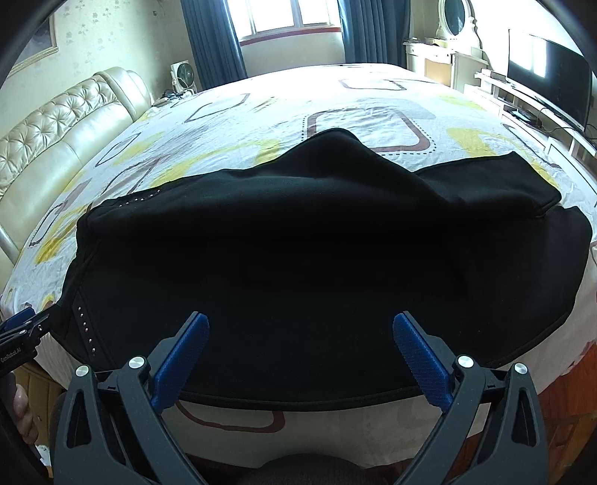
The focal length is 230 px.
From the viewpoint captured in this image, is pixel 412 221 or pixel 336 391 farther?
pixel 412 221

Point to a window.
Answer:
(284, 18)

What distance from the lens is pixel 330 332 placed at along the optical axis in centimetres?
14.9

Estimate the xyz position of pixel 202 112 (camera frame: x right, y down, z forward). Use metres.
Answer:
(-0.362, -0.502, 0.669)

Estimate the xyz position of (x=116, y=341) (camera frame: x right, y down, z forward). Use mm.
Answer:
(-177, 88, 152)

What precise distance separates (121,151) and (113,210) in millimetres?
715

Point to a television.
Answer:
(549, 75)

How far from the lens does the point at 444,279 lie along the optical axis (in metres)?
0.155

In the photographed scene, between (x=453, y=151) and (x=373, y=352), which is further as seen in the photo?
(x=453, y=151)

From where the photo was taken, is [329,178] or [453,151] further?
[453,151]

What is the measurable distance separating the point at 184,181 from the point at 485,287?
1.271ft

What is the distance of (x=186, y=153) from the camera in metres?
0.416

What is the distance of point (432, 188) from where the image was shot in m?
0.168

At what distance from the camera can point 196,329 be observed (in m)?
0.096

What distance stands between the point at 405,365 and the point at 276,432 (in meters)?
0.114

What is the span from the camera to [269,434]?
0.462ft

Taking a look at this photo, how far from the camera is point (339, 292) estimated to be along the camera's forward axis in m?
0.166

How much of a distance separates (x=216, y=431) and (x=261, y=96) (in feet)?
2.820

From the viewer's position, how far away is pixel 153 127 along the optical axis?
0.780 metres
